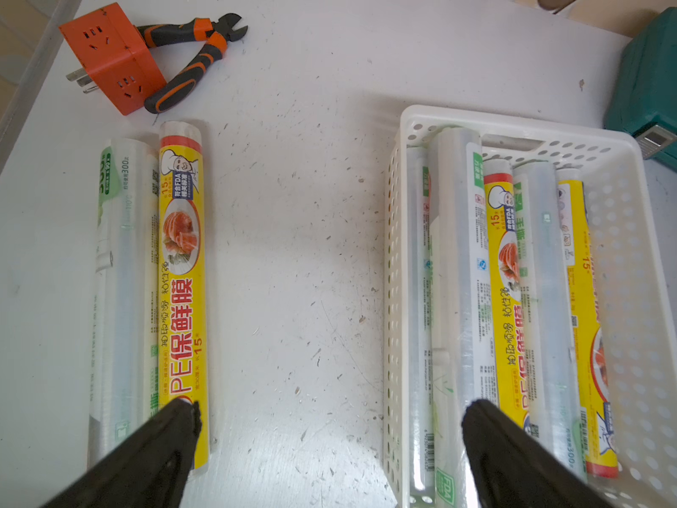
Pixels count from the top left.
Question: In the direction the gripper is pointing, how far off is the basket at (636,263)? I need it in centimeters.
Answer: 18.4

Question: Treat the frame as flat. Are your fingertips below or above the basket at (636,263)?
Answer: below

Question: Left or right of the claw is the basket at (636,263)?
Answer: right

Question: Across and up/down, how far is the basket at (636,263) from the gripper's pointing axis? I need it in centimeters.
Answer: 30.4 right, 4.9 down

